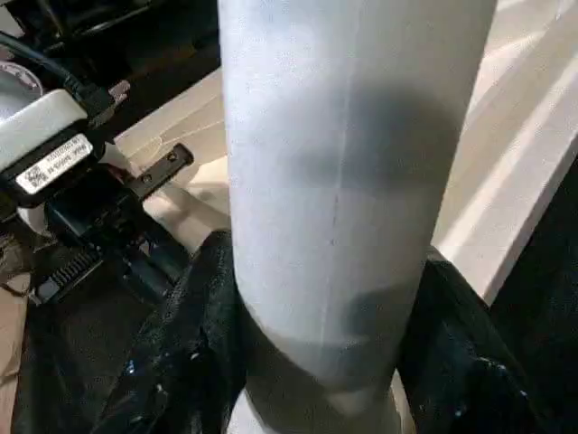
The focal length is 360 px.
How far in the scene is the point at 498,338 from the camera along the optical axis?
0.209 ft

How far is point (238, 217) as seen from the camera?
7.0cm

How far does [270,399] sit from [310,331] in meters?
0.025

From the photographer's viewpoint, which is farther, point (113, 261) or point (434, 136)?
point (113, 261)

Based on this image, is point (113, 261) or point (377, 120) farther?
point (113, 261)

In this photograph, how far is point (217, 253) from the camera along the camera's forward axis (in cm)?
8.2

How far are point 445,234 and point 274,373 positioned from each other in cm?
16.9

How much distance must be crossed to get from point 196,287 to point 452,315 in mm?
51

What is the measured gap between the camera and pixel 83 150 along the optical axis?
20.1cm

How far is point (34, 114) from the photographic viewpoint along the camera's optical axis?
7.42 inches

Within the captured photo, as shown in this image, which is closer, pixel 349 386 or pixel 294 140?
pixel 294 140

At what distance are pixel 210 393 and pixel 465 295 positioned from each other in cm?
5.4

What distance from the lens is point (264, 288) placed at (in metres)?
0.070

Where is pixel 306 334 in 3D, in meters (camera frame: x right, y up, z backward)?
(0.004, -0.023, -0.071)

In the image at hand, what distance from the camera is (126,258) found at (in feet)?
0.786

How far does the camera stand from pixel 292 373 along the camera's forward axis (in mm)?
77

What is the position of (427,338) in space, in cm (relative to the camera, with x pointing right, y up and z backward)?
(2.9, -2.5, -7.4)
